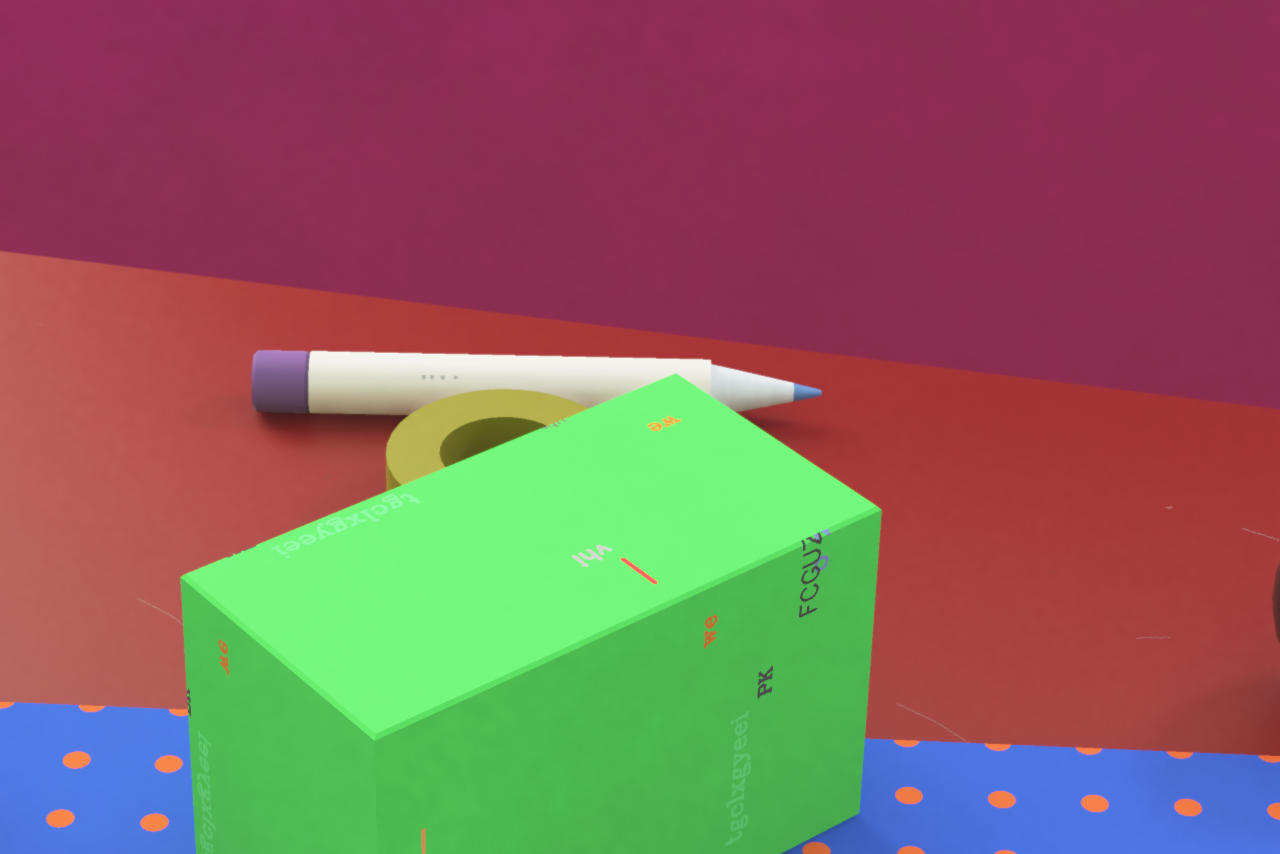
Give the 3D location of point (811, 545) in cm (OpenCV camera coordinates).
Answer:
(3.5, 2.4, 72.4)

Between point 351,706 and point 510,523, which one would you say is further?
point 510,523

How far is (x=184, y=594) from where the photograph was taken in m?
0.709

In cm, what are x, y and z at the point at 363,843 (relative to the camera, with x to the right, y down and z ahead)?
(-5.3, 8.0, 68.2)

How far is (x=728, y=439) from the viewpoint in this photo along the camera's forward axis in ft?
2.473

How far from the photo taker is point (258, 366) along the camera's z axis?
0.907m

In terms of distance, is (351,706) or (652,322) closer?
(351,706)

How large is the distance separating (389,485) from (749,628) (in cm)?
16.6

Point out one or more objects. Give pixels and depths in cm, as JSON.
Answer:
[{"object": "marker", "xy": [470, 373], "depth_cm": 90.7}]

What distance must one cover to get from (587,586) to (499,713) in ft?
0.120

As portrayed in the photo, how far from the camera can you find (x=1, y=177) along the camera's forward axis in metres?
1.247

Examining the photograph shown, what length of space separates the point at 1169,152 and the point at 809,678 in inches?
17.86

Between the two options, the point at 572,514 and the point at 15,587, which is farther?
the point at 15,587

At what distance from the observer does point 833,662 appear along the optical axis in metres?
0.747

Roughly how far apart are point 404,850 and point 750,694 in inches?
3.47

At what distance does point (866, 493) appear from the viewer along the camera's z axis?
0.891 meters

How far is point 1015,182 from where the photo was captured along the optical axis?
116.9 centimetres

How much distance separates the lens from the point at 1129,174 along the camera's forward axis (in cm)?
115.9
